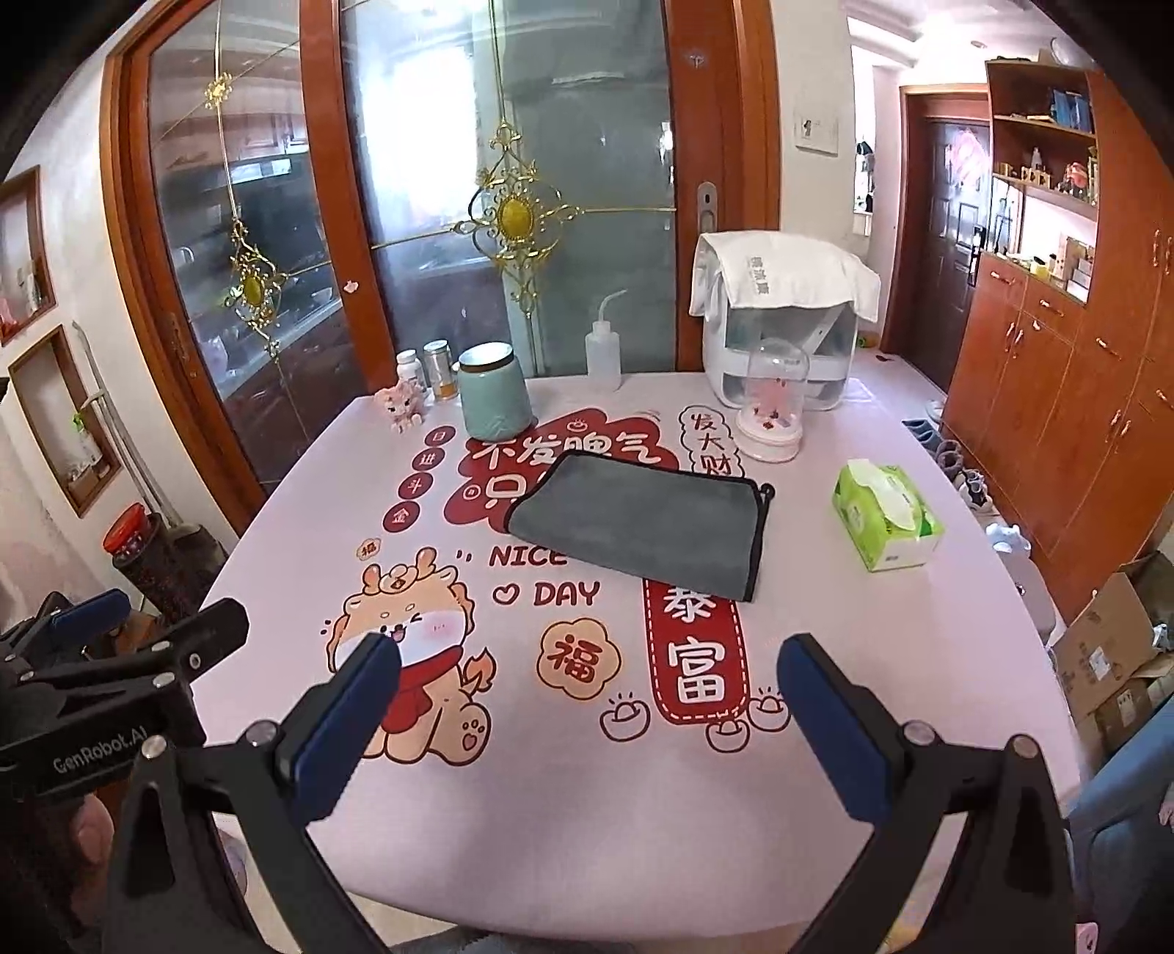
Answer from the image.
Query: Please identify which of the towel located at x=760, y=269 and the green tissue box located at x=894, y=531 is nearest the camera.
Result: the green tissue box
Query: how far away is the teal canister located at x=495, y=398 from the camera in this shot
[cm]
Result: 66.6 centimeters
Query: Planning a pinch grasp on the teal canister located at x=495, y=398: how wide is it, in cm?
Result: 10.4 centimeters
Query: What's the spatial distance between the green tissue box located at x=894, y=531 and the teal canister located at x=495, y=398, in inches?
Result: 22.9 inches
